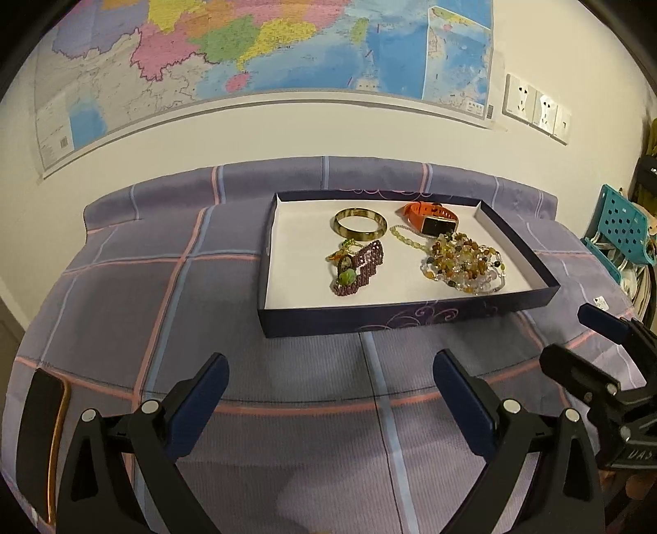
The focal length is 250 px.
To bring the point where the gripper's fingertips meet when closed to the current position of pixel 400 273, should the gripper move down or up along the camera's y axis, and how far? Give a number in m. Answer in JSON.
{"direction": "up", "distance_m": 0.045}

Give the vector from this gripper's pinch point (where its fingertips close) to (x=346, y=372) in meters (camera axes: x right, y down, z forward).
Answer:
(0.012, 0.025, 0.032)

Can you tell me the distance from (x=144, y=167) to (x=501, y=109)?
653 mm

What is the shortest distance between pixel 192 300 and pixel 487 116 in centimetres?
53.2

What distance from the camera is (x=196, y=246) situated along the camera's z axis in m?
0.254

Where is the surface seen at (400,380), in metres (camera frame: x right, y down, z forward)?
(0.049, 0.066, 0.158)

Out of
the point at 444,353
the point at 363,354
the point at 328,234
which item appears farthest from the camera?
the point at 328,234

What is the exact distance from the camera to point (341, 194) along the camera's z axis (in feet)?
0.984

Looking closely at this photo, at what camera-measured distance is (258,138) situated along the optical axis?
1.076 feet

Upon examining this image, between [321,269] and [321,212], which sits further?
[321,212]

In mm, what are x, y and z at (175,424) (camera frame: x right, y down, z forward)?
(-48, 44, 59)

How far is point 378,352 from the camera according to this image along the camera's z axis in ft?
0.571

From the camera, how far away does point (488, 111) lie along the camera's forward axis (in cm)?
30.6

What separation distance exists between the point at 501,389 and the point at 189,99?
50.8cm

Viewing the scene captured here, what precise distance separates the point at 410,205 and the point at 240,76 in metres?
0.308

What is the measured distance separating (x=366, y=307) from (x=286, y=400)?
8.0cm

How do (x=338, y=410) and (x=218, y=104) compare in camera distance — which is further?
(x=218, y=104)

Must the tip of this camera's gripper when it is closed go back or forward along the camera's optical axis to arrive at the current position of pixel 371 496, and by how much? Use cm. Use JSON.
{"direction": "back", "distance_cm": 2.8}

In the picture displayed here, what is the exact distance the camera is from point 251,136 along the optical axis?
325mm

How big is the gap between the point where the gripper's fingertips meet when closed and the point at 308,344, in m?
0.050

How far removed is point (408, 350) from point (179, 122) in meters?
0.433

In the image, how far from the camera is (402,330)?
0.617 feet

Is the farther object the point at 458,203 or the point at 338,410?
the point at 458,203

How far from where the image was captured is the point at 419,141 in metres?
0.353

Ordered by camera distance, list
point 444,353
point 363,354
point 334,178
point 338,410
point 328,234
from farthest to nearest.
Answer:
point 334,178 > point 328,234 > point 363,354 > point 338,410 > point 444,353

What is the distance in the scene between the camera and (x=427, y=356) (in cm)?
17.1

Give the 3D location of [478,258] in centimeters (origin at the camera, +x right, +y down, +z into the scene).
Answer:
(15.6, -2.7, 22.8)
